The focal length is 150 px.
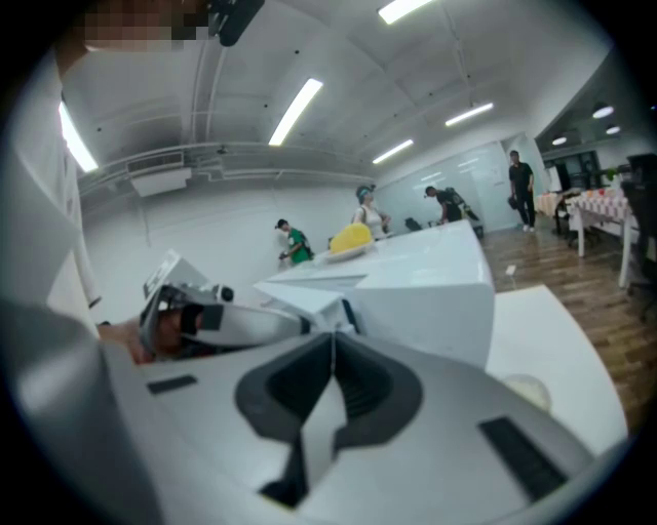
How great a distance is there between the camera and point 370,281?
12.8cm

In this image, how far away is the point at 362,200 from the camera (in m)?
1.857

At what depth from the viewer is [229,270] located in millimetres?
2532

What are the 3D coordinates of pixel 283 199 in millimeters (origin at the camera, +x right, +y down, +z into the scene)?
(-1130, -1380, 3416)

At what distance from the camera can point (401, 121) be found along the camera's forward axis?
3165mm

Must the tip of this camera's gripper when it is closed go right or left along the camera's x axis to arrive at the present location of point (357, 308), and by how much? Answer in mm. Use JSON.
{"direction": "right", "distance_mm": 37}

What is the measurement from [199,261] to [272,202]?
6.341ft

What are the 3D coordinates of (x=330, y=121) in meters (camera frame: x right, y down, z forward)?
(-0.045, -3.213, 2.932)

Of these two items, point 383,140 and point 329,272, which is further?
point 383,140

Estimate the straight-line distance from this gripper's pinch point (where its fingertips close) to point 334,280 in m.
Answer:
0.090

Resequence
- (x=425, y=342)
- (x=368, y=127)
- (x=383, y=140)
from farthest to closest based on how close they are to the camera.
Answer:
1. (x=383, y=140)
2. (x=368, y=127)
3. (x=425, y=342)

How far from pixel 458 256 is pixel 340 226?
4330 mm

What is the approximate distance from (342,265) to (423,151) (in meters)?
5.589

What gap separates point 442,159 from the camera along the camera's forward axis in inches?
136.02

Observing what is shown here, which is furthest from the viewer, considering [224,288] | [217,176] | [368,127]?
[368,127]

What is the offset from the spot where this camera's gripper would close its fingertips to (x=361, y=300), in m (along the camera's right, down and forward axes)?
(0.032, -0.017, 0.018)

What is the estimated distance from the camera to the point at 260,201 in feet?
10.047

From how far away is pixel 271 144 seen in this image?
198.0cm

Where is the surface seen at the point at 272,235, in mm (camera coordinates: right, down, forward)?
(-1257, -482, 3131)

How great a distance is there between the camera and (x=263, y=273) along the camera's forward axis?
9.535 feet

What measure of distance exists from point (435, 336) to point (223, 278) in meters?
3.127

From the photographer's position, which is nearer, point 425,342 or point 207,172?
point 425,342

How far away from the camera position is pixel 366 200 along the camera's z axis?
1.839 m

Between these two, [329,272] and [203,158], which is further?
[203,158]

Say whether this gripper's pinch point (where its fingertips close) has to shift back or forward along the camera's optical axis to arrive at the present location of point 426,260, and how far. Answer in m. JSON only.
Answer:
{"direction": "forward", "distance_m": 0.020}

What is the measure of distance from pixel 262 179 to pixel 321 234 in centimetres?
194.0

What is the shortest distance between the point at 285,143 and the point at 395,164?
11.848 ft
